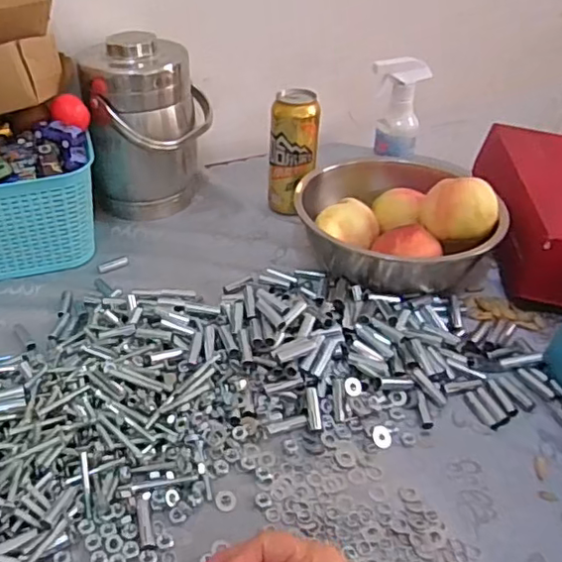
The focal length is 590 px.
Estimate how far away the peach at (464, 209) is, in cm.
68.1
